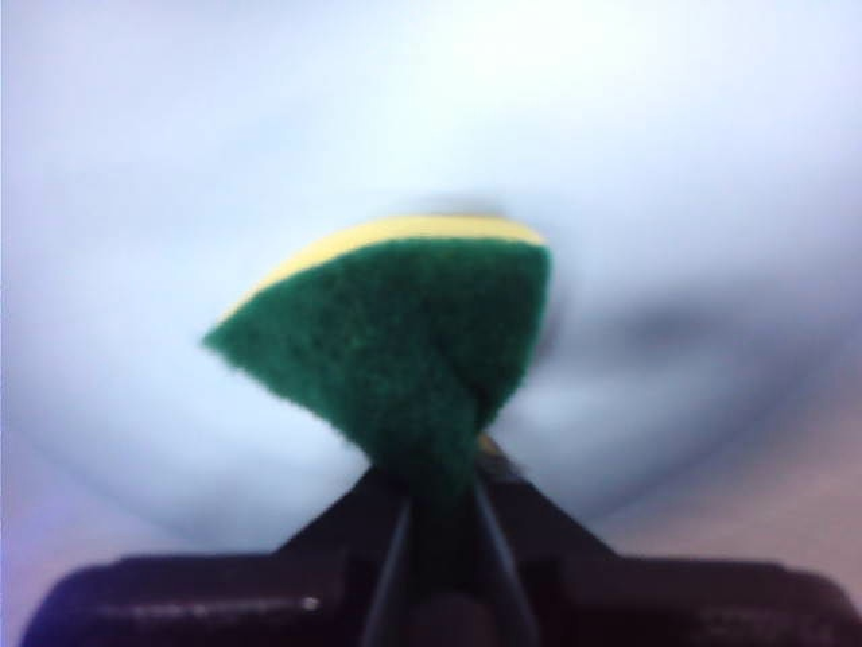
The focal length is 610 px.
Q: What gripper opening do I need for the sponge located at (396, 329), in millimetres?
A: Approx. 59mm.
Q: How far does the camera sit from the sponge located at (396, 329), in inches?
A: Approx. 4.9in.
